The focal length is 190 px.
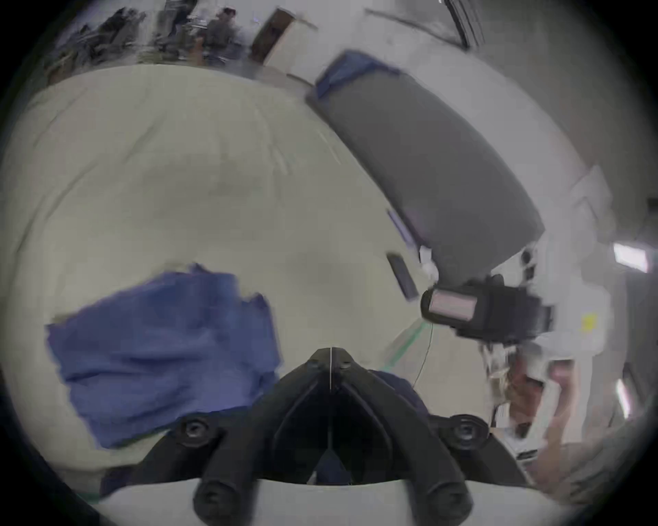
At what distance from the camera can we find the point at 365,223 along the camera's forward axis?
58.0cm

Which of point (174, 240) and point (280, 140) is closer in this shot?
point (174, 240)

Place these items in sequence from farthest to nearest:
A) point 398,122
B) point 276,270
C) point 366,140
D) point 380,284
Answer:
point 366,140 → point 398,122 → point 380,284 → point 276,270

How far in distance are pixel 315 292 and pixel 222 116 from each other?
56.9 cm

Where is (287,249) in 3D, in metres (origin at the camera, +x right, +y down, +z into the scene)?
(-0.076, -0.026, 0.344)

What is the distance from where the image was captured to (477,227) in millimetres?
573

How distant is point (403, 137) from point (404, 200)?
0.945ft

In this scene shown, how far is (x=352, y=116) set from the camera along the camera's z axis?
82.3 centimetres

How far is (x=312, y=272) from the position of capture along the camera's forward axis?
356 mm

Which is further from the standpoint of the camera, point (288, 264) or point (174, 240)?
point (288, 264)

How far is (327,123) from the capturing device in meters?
0.953

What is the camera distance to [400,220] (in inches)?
30.65

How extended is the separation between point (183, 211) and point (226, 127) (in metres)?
0.330

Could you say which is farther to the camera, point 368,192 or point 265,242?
point 368,192

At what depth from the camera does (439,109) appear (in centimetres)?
54.8

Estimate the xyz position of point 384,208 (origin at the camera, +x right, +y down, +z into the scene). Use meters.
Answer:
(0.222, -0.222, 0.744)

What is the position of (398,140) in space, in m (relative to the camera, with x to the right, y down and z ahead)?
(0.300, -0.535, 0.705)

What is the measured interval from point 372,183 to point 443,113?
0.458 meters

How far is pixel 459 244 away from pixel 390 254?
31.2cm

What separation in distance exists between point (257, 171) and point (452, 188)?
2.192 ft

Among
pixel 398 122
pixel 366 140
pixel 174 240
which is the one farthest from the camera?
pixel 366 140

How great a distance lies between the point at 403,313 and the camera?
479 millimetres

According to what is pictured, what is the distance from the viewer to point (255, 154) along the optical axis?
16.34 inches
